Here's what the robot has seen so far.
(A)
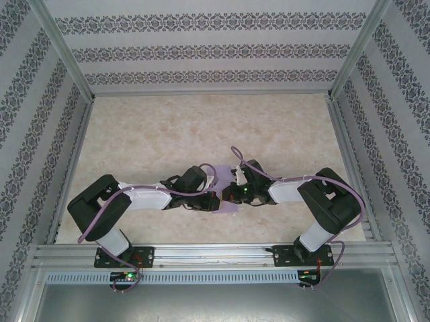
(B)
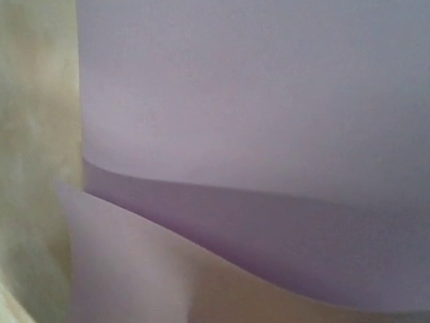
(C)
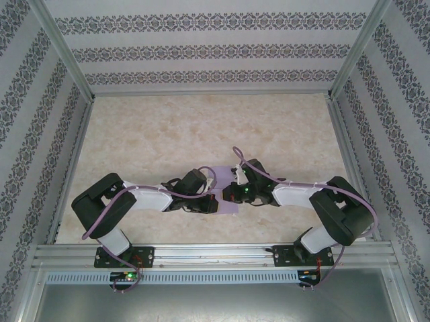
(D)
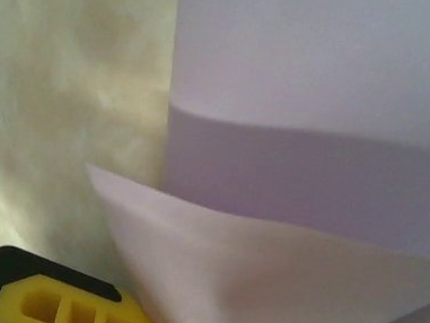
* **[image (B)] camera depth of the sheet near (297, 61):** 0.068 m
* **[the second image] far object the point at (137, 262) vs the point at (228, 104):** The point at (137, 262)
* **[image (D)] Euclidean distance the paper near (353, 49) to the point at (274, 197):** 0.036 m
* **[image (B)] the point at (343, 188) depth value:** 0.065 m
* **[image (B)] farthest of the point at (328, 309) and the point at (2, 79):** The point at (2, 79)
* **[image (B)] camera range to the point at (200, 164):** 0.085 m
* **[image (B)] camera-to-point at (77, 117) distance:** 0.114 m
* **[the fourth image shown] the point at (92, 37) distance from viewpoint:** 0.148 m
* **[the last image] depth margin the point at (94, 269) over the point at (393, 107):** 0.075 m
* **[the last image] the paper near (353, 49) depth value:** 0.089 m
